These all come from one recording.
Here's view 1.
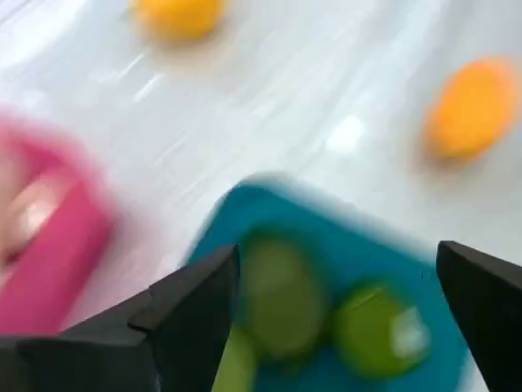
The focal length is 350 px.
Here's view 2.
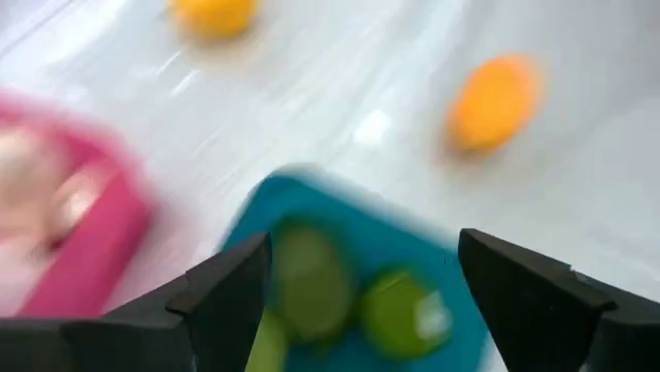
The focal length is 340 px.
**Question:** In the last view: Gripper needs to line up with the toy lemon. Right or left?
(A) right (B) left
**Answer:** A

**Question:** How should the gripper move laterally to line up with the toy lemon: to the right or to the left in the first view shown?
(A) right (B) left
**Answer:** A

